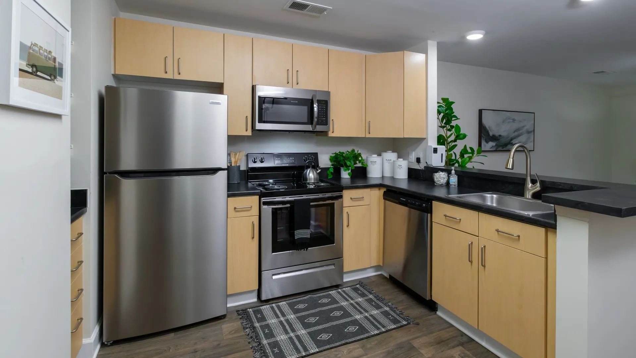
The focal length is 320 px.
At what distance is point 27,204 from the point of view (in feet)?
3.31

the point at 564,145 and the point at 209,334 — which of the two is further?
the point at 564,145

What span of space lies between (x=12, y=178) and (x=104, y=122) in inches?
45.4

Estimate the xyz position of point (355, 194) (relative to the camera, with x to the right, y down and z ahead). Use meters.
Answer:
(0.34, 0.14, 2.90)

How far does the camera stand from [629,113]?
19.2 feet

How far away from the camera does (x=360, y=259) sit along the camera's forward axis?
9.76 feet

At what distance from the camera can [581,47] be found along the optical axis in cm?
360

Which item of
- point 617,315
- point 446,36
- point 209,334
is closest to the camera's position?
point 617,315

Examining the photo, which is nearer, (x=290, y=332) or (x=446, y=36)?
(x=290, y=332)

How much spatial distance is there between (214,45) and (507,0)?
229 centimetres

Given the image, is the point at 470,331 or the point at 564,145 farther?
the point at 564,145

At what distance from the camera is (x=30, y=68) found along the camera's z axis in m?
1.01

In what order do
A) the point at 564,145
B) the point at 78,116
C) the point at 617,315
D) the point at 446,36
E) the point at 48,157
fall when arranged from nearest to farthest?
the point at 48,157 → the point at 617,315 → the point at 78,116 → the point at 446,36 → the point at 564,145

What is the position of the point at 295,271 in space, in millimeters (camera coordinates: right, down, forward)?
(-189, 772, 2666)

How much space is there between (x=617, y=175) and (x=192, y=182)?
7.51m

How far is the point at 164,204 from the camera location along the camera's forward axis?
82.6 inches

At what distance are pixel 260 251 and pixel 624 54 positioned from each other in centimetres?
487

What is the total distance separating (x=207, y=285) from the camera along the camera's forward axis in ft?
7.46

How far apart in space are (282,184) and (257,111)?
0.68 m

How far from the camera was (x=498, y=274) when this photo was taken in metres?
1.85

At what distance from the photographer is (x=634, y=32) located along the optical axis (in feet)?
10.3

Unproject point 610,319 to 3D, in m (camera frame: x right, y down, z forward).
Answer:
(1.29, 0.62, 1.41)

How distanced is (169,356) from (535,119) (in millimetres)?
5680
